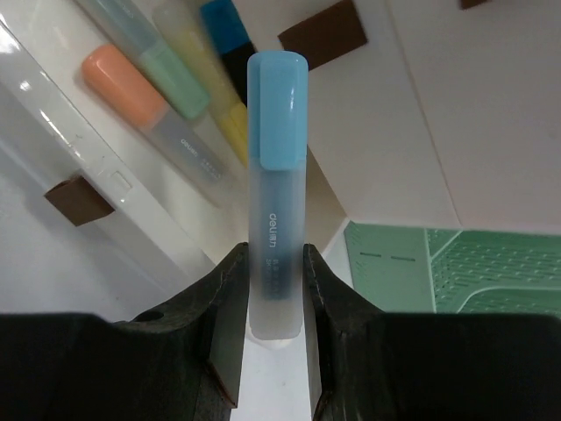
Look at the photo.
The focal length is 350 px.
is the yellow highlighter at <219, 105> left of the jaws
=> yes
gripper axis vs the blue highlighter at <277, 158>: inside 0.7 inches?
=> no
How far should you strafe to line up with the orange highlighter at <123, 85>? (Unit: inches) A rough figure will do.
=> 3 inches to the left
Quick sanity check: is the green highlighter at <175, 83> closer than 3.6 inches to the end effector tips?
=> no
What's the remaining forward stroke to the yellow highlighter at <219, 105>? (Unit: inches) A rough figure will do.
=> approx. 5 inches
